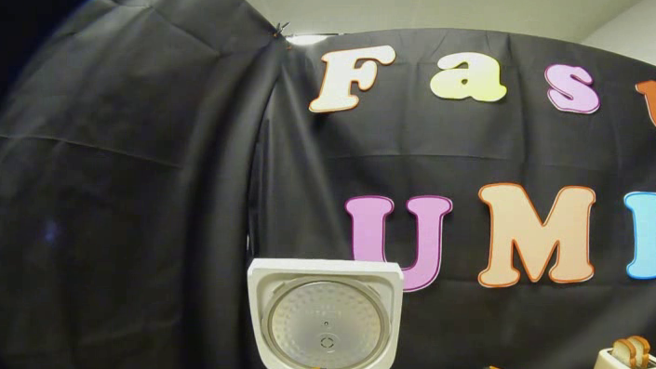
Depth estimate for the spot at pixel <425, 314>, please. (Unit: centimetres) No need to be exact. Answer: Somewhere near 67 centimetres.
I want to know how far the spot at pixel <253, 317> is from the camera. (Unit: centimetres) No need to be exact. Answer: 41 centimetres, roughly.
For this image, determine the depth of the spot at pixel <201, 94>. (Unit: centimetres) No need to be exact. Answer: 71 centimetres, roughly.
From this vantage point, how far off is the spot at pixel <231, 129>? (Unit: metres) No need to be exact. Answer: Close to 0.87 metres.
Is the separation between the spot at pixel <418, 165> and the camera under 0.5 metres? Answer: no
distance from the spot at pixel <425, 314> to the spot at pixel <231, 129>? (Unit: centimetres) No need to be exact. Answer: That's roughly 82 centimetres.
